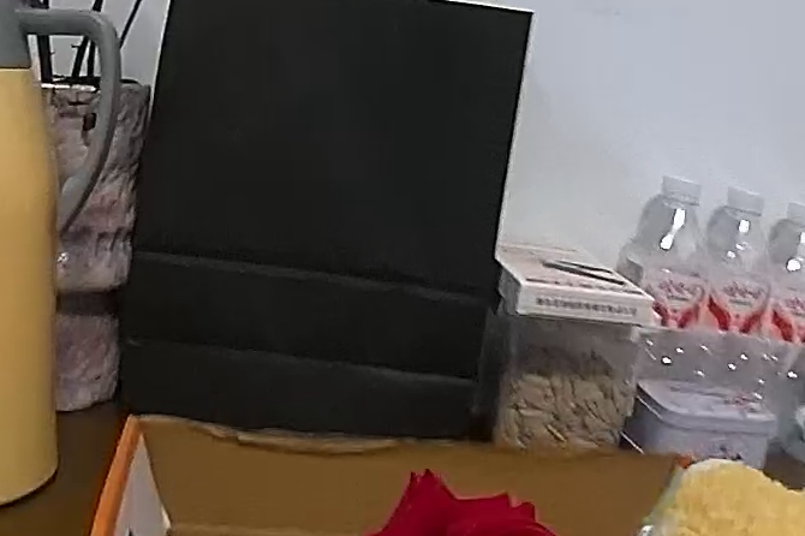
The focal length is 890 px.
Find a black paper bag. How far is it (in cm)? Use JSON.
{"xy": [329, 138], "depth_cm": 58.9}
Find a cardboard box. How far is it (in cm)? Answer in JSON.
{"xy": [202, 507], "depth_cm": 48.4}
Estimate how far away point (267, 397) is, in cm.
63.2
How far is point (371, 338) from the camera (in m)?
0.629
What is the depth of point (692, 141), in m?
0.726
